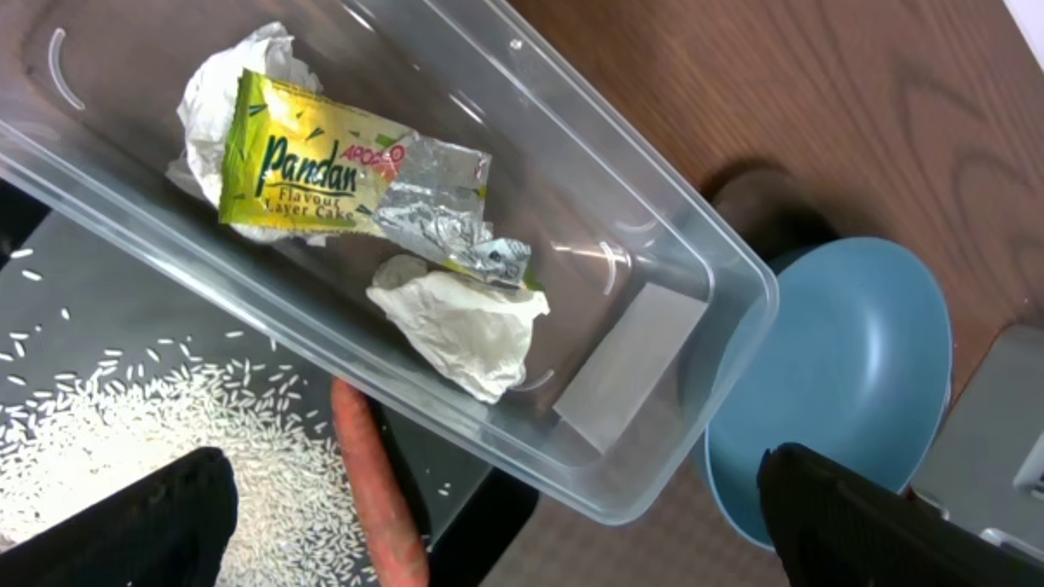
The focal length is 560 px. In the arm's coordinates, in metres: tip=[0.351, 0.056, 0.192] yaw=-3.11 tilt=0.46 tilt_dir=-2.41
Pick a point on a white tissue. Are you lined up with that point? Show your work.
White tissue: at (464, 319)
Where the gripper would land: (349, 282)
Gap right in the picture ≈ 0.048 m
Gap up in the picture ≈ -0.014 m
Picture right, in the arm's axes = (cos(yaw), sin(yaw)) = (cos(-3.11), sin(-3.11)) = (-1.000, -0.032)
Picture up, in the arm's axes = (-sin(yaw), cos(yaw)) = (0.032, -1.000)
Move = gap right × picture right + gap up × picture up = 0.048 × (-1.000, -0.032) + (-0.014) × (0.032, -1.000) = (-0.048, 0.012) m
Target = tip + move = (0.351, 0.056) + (-0.048, 0.012) = (0.303, 0.068) m
Length of the move = √((-0.048)² + 0.012²) = 0.049 m
Lined up (within 0.02 m)? 0.049 ≥ 0.02, so no
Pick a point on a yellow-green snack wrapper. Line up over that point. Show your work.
Yellow-green snack wrapper: at (314, 153)
Where the gripper would land: (349, 282)
Gap right in the picture ≈ -0.017 m
Gap up in the picture ≈ 0.060 m
Picture right, in the arm's axes = (cos(yaw), sin(yaw)) = (cos(-3.11), sin(-3.11)) = (-1.000, -0.032)
Picture up, in the arm's axes = (-sin(yaw), cos(yaw)) = (0.032, -1.000)
Move = gap right × picture right + gap up × picture up = -0.017 × (-1.000, -0.032) + 0.060 × (0.032, -1.000) = (0.019, -0.059) m
Target = tip + move = (0.351, 0.056) + (0.019, -0.059) = (0.370, -0.003) m
Length of the move = √(0.019² + (-0.059)²) = 0.062 m
Lined up already (within 0.02 m)? 0.062 ≥ 0.02, so no
